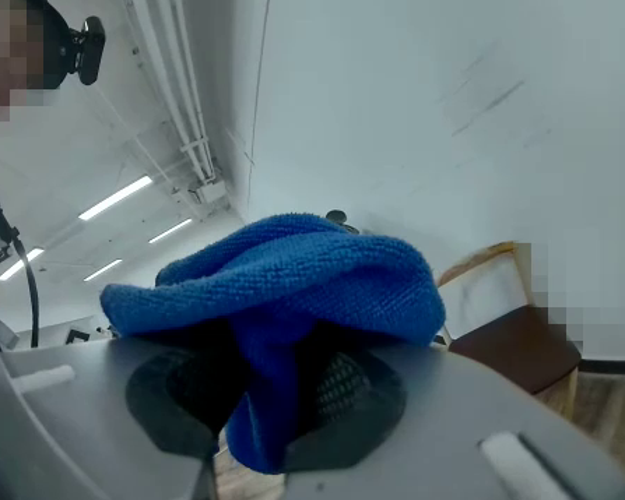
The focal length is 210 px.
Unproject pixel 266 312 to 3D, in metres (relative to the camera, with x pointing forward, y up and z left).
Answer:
(0.086, -0.026, 0.018)

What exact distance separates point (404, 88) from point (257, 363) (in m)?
0.868

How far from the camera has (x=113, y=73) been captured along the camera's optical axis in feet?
3.916

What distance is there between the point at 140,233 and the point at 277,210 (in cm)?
420.0

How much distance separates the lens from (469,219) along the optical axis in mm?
729

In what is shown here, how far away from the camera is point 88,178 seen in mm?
2020

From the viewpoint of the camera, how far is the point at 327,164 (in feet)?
4.058

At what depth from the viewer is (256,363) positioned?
0.091 metres

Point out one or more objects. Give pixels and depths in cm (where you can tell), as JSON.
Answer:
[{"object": "chair", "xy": [513, 340]}, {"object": "cloth", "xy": [284, 278], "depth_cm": 7.3}]

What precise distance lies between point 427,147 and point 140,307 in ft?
2.910

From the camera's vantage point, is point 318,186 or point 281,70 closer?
point 281,70

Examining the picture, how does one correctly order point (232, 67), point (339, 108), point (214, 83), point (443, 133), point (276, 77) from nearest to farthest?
point (443, 133)
point (339, 108)
point (276, 77)
point (232, 67)
point (214, 83)

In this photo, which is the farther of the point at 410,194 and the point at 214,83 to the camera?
the point at 214,83

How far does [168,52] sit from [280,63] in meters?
1.015

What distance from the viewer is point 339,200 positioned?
1378 millimetres

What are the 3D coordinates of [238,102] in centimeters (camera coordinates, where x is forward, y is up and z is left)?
(165.9, 143.8, 69.1)

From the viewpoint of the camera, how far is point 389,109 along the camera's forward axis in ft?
2.302

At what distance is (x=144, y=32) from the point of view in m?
0.664
